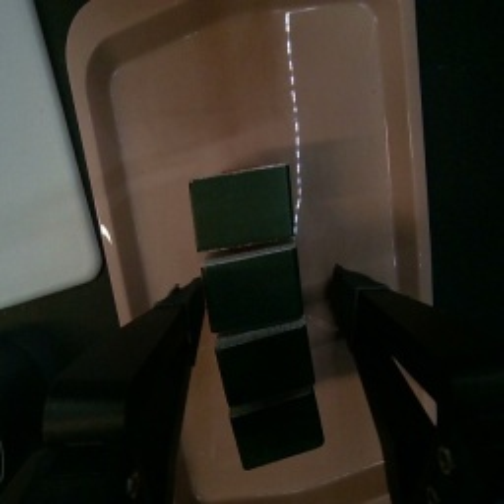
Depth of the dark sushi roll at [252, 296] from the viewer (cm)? 12.4 cm
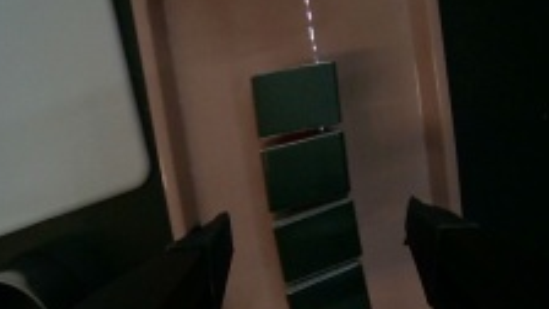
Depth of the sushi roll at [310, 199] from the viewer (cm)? 17.6 cm
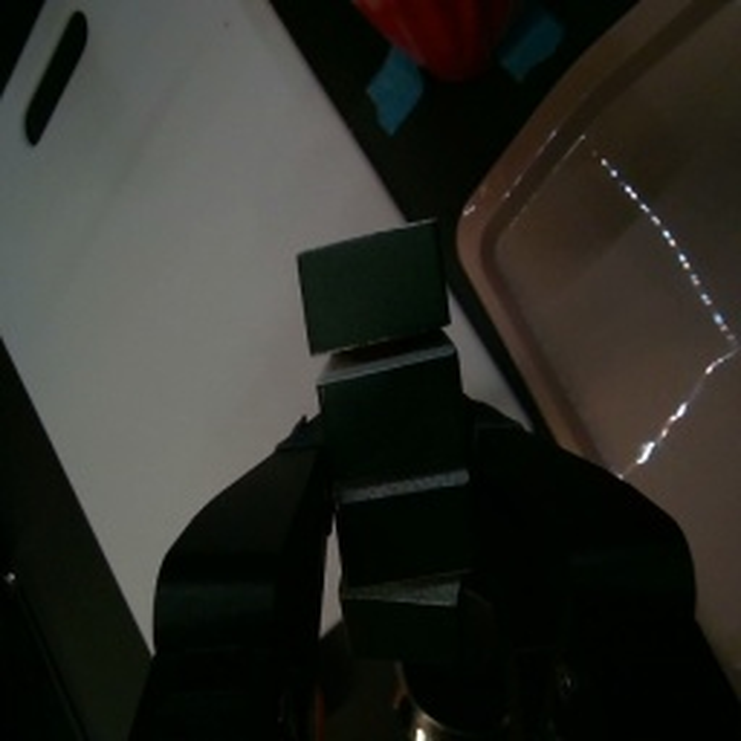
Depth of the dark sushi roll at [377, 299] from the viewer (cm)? 11.1 cm
